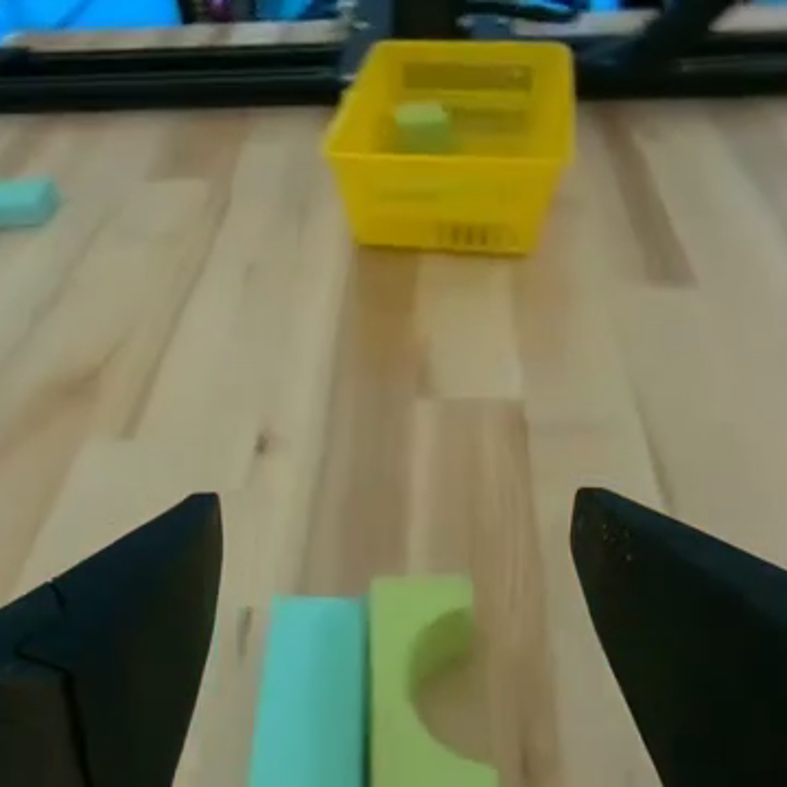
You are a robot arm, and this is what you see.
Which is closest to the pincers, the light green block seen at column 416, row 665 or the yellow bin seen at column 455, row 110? The jaws are nearer to one of the light green block seen at column 416, row 665 and the yellow bin seen at column 455, row 110, namely the light green block.
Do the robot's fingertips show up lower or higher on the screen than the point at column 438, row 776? The robot's fingertips are higher in the picture.
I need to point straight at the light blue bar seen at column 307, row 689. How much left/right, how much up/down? Getting the TCP in line with the light blue bar seen at column 307, row 689 takes 17 millimetres left and 83 millimetres down.
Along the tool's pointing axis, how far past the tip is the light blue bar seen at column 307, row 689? The forward offset of the light blue bar seen at column 307, row 689 from the gripper's fingertips along the gripper's pointing direction is 56 millimetres.
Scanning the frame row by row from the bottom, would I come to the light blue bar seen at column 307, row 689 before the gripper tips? Yes.
